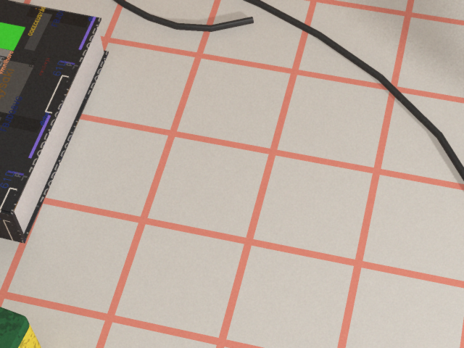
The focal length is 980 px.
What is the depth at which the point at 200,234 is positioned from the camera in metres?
0.457

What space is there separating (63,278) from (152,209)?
0.173 feet

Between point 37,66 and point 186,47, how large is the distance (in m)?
0.082

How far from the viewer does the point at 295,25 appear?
521 mm

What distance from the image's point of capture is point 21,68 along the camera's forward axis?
0.479 metres

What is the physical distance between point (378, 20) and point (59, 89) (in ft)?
0.569

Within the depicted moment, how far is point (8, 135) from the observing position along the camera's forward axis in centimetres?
45.8

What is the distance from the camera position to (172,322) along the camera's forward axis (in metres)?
0.433

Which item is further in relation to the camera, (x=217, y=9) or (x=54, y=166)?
(x=217, y=9)

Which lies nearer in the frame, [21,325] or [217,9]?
[21,325]

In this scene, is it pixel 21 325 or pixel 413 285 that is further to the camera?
pixel 413 285

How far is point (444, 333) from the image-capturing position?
426 mm

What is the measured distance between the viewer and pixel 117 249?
0.454 meters

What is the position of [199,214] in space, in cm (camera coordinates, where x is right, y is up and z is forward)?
(-1.5, -1.9, 46.3)

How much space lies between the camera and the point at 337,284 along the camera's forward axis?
1.445ft

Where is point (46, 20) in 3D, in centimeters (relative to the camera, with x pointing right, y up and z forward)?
(-9.4, 7.7, 49.5)

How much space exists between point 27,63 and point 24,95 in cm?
2.0

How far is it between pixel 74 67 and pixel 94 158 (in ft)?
0.148

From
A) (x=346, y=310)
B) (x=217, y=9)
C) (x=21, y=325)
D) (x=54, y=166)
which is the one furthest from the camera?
(x=217, y=9)

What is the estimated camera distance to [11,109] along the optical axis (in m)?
0.466

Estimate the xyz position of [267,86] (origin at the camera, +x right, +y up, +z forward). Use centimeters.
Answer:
(1.8, 4.5, 50.2)

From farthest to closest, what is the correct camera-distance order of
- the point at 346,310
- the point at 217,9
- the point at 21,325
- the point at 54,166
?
1. the point at 217,9
2. the point at 54,166
3. the point at 346,310
4. the point at 21,325

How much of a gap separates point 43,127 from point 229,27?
121 millimetres
